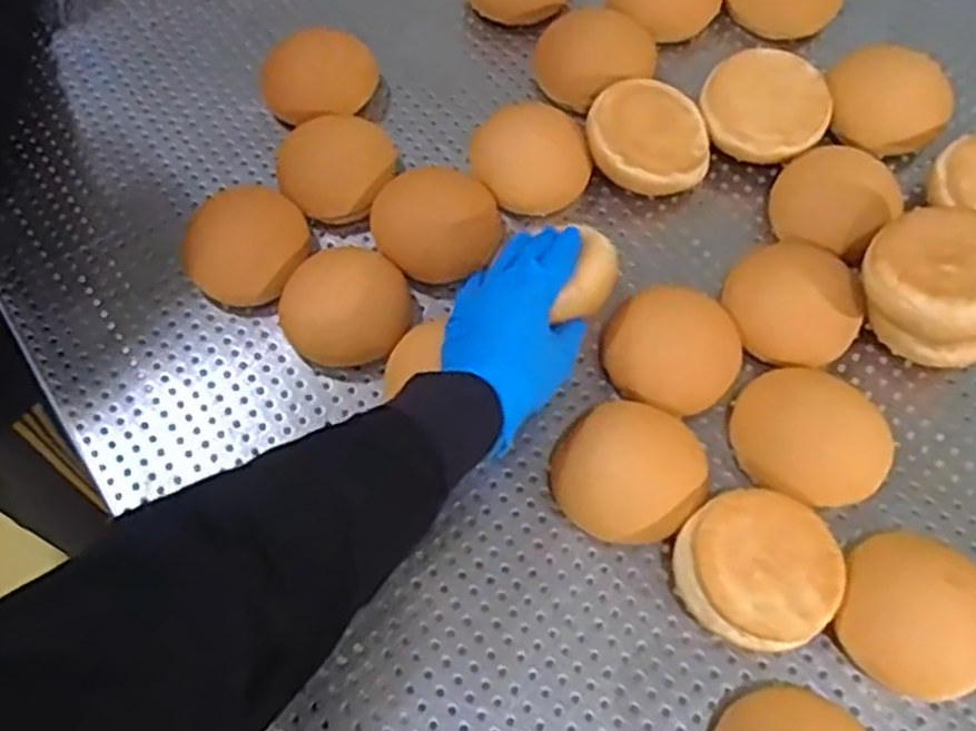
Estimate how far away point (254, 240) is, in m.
0.685
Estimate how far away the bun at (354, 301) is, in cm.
66.4
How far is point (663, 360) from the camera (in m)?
0.614
